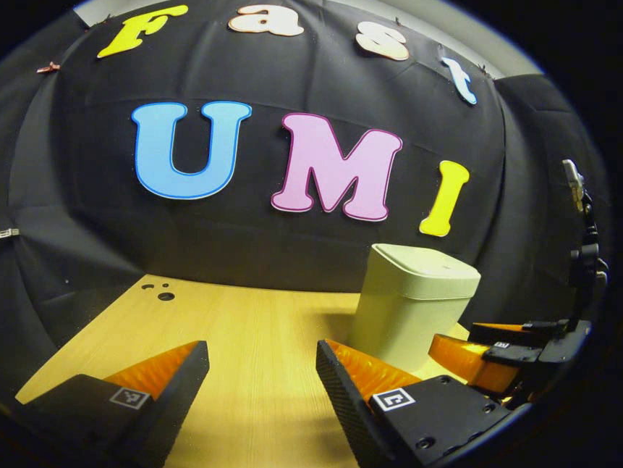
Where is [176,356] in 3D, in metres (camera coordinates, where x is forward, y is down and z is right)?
(0.101, 0.083, -0.075)

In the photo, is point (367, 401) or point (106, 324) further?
point (106, 324)

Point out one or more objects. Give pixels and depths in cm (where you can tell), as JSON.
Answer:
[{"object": "bin", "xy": [410, 304], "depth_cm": 33.9}, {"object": "dark stand", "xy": [584, 257]}, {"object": "bare tabletop", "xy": [244, 322], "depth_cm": 55.4}]

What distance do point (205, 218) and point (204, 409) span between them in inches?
21.42

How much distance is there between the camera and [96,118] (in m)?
0.380

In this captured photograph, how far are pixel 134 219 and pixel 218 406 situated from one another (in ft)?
2.021

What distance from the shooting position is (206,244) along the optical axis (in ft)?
2.074

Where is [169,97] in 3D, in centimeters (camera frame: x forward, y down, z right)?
(44.1, -43.7, -35.4)

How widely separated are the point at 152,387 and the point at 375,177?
692 millimetres

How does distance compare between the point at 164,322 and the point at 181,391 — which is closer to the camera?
the point at 181,391

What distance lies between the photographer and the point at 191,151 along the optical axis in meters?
0.518

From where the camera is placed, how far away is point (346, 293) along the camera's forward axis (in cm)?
83.4

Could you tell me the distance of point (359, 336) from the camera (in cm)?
47.2

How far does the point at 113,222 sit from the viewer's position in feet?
1.716

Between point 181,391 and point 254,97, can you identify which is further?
point 254,97

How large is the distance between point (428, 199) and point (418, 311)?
0.483 m

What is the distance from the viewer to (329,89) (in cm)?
53.9

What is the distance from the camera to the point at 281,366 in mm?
419
